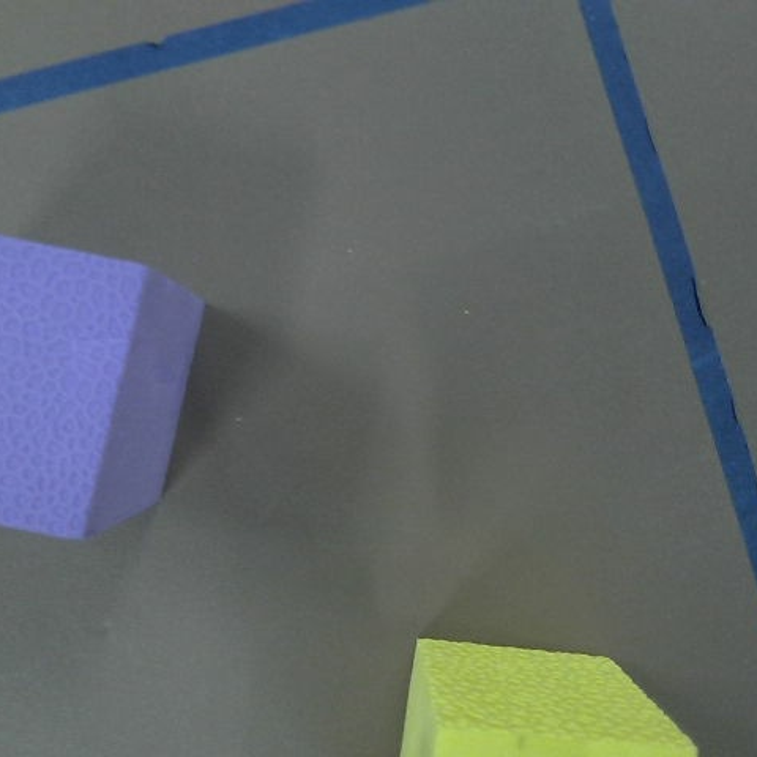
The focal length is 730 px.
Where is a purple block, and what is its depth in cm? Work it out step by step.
Pixel: (52, 354)
Edges: (5, 525), (62, 250)
Size in the image = sqrt((62 - 5)^2 + (525 - 250)^2) = 281 px
True size: about 5.8 cm
Depth = focal length * true size / size in the image = 730 * 5.8 / 281 = 15.1 cm
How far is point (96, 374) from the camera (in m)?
0.154
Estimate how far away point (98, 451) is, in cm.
15.4
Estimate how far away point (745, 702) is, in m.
0.228
